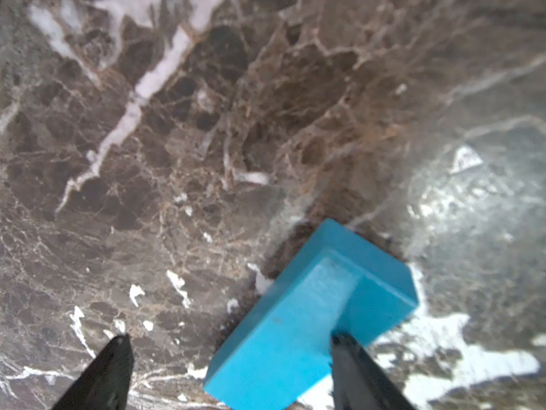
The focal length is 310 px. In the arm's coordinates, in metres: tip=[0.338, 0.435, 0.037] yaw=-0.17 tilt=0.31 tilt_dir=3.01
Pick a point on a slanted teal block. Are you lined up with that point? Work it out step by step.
Slanted teal block: at (307, 325)
Spot straight below the gripper: (247, 306)
Error right in the picture ≈ 0.021 m
Error up in the picture ≈ 0.007 m, after correcting for the viewing angle (in raw pixels, the point is below the landing spot)
Picture right, in the arm's axes = (cos(yaw), sin(yaw)) = (cos(-0.17), sin(-0.17)) = (0.986, -0.169)
Picture up, in the arm's axes = (-sin(yaw), cos(yaw)) = (0.169, 0.986)
Move = error right × picture right + error up × picture up = 0.021 × (0.986, -0.169) + 0.007 × (0.169, 0.986) = (0.022, 0.003) m
Goal = tip + move = (0.338, 0.435) + (0.022, 0.003) = (0.360, 0.438) m
Length of the move = √(0.022² + 0.003²) = 0.022 m
Lined up (within 0.02 m)? 0.022 ≥ 0.02, so no
